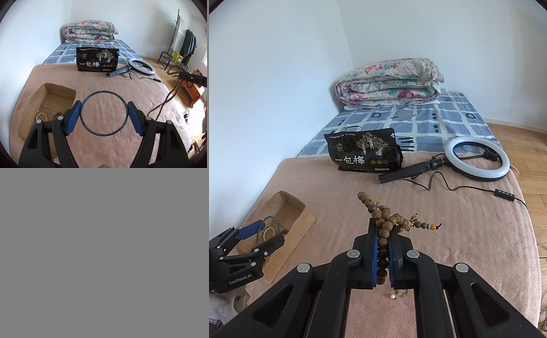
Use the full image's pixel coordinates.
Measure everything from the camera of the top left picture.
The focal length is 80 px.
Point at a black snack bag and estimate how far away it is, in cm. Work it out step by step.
Position in the image: (98, 60)
Endpoints: (76, 58), (118, 60)
Apparent size = √((118 − 76)² + (60 − 58)²) = 42 px
True size ≈ 24.0 cm
Distance = focal length × true size / apparent size = 80 × 24.0 / 42 = 45.7 cm
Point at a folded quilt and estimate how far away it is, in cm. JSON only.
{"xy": [89, 31], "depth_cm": 90.0}
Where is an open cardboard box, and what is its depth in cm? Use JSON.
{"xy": [60, 89], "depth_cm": 29.0}
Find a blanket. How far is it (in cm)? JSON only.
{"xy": [116, 84], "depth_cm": 43.1}
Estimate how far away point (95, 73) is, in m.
0.476
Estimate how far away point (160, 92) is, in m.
0.418
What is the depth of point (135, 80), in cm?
47.8
